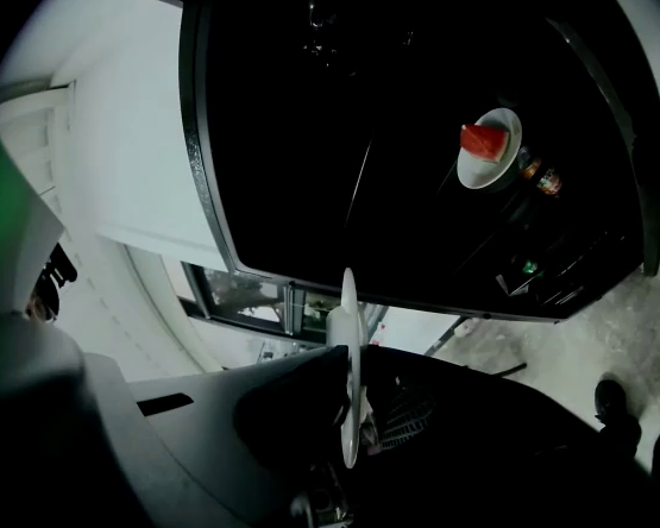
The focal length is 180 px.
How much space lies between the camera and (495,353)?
0.61 meters

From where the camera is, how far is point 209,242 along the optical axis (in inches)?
27.43

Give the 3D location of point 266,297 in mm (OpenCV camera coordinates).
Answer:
(-470, 250, 1320)

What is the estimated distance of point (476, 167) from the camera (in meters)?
0.22

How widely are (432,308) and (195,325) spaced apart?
6.713 ft

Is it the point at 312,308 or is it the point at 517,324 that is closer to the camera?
the point at 517,324

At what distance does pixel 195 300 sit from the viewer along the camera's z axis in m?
1.35

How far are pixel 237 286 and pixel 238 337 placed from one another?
700 millimetres

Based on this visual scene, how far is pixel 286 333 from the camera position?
1.47 meters

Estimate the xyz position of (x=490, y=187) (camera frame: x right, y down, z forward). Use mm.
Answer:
(238, -117, 194)

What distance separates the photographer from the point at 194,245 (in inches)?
28.05

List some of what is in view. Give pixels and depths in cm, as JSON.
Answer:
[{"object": "red slice", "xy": [488, 144], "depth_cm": 16.5}]

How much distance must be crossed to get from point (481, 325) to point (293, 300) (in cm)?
116.3

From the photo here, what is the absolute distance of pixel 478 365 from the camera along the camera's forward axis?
70.3 centimetres

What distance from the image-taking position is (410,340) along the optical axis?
1020 millimetres

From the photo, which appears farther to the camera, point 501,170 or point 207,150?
point 501,170

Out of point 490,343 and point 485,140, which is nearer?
point 485,140

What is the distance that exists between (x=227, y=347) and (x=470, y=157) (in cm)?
236.6
